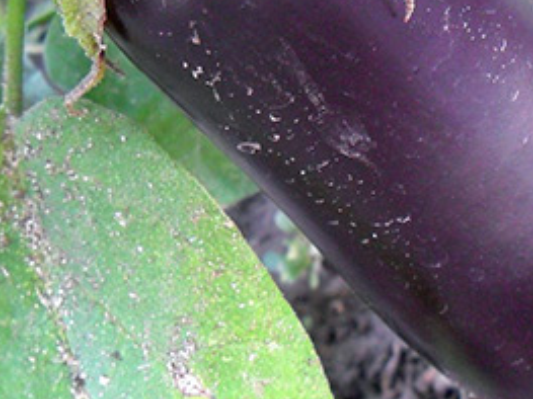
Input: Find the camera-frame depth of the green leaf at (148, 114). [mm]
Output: roughly 405mm
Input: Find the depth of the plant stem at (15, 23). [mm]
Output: roughly 392mm
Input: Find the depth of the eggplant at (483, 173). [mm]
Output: roughly 320mm
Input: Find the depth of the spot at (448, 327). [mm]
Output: roughly 340mm
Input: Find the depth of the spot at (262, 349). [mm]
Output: roughly 342mm
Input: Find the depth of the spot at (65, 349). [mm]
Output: roughly 343mm
